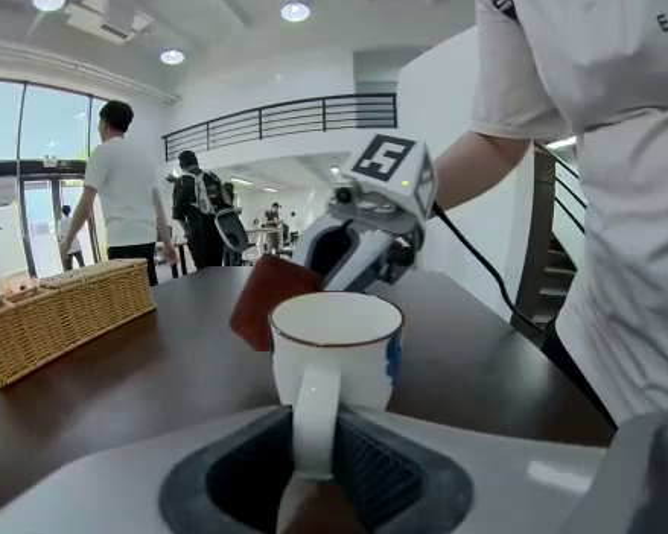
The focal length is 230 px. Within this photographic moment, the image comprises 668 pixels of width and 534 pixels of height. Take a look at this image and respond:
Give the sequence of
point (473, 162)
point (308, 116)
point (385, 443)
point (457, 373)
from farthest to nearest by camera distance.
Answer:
point (308, 116)
point (473, 162)
point (457, 373)
point (385, 443)

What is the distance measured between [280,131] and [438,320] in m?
5.338

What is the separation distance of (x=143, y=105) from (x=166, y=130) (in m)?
0.899

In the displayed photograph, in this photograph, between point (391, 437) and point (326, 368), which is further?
point (326, 368)

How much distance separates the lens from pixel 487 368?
21.0cm

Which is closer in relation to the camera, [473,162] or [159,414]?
[159,414]

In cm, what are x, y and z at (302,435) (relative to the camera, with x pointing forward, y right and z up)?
(8.0, -1.2, -7.1)

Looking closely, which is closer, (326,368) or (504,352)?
(326,368)

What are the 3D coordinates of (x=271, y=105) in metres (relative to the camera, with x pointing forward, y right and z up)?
(4.395, -1.258, 3.564)

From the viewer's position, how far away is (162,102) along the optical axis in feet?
14.389

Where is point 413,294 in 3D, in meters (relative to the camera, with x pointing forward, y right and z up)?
(0.438, 0.155, -0.052)

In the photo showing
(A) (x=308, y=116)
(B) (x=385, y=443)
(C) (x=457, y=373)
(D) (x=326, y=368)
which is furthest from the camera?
(A) (x=308, y=116)

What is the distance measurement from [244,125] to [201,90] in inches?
66.15

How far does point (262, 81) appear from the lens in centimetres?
430.8

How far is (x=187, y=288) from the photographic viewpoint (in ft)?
1.641

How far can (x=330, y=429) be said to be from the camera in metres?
0.082

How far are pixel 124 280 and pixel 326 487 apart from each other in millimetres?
422

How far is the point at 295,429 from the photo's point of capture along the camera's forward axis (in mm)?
81

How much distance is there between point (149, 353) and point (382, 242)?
0.987ft

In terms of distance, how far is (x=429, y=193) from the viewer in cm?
22.4

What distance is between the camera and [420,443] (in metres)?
0.059

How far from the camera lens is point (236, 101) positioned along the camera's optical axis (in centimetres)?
446.2

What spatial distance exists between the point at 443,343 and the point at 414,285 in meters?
0.242
